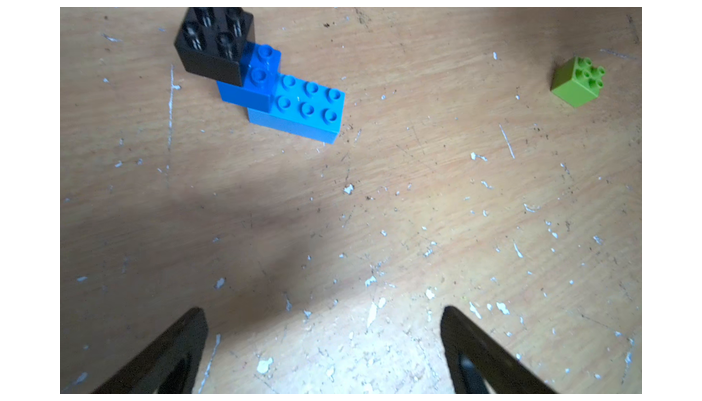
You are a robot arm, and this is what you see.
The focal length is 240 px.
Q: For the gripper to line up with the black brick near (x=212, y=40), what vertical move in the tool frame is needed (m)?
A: up by 0.093 meters
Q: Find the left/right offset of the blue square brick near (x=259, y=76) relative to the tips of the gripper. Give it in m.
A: left by 0.033 meters
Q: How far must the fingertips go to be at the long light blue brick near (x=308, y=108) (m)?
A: approx. 0.117 meters
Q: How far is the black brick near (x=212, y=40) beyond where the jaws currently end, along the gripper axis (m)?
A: approx. 0.074 meters
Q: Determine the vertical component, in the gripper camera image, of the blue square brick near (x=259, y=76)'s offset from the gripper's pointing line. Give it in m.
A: up by 0.076 meters
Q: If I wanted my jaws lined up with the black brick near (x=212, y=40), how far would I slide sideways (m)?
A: left by 0.052 meters
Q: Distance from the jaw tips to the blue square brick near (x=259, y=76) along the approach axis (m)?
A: approx. 0.086 meters
